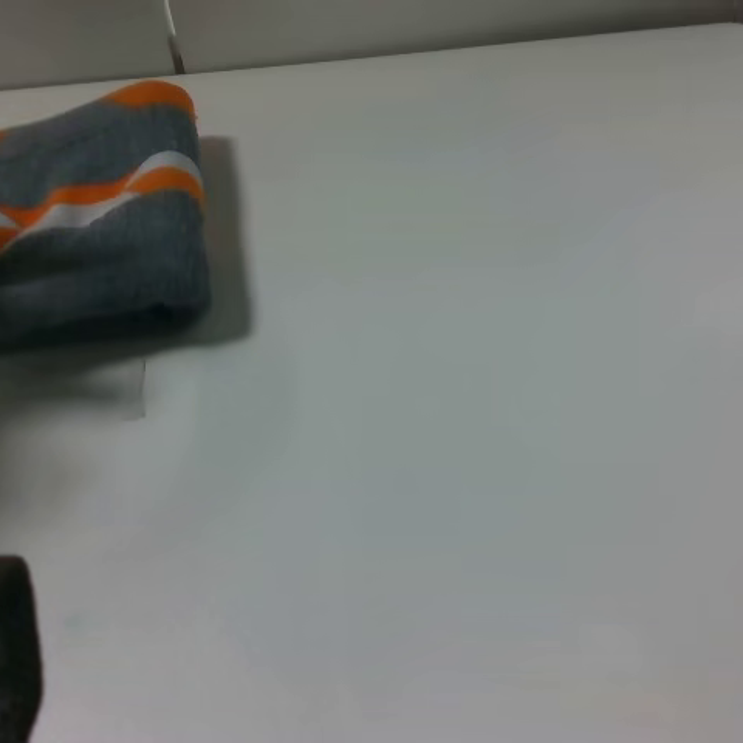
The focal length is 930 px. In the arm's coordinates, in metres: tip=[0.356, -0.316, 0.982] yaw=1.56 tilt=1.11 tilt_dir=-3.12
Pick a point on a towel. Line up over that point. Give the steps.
Towel: at (68, 231)
Where the gripper would land: below the picture
Error right in the picture: about -0.173 m
Error up in the picture: about 0.334 m
Picture right, in the arm's axes = (cos(yaw), sin(yaw)) = (cos(1.56), sin(1.56)) = (0.011, 1.000)
Picture up, in the arm's axes = (-sin(yaw), cos(yaw)) = (-1.000, 0.011)
Move = error right * picture right + error up * picture up = -0.173 * (0.011, 1.000) + 0.334 * (-1.000, 0.011) = (-0.336, -0.169) m
Target = tip + move = (0.356, -0.316) + (-0.336, -0.169) = (0.020, -0.485) m
Distance to move = sqrt((-0.336)^2 + (-0.169)^2) = 0.376 m
Lined up to begin with (within 0.02 m)? 0.376 >= 0.02, so no
